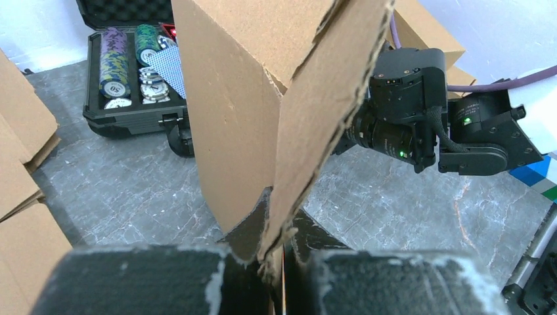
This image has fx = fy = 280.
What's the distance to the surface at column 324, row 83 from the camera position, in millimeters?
Close to 79 millimetres.
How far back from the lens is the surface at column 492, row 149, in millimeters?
252 millimetres.
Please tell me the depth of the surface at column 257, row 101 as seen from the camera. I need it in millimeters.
Around 140 millimetres.
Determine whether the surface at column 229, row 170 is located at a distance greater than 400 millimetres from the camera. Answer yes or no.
no
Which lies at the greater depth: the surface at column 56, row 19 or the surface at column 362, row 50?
The surface at column 56, row 19 is farther.
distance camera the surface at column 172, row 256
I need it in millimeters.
Close to 33 millimetres.
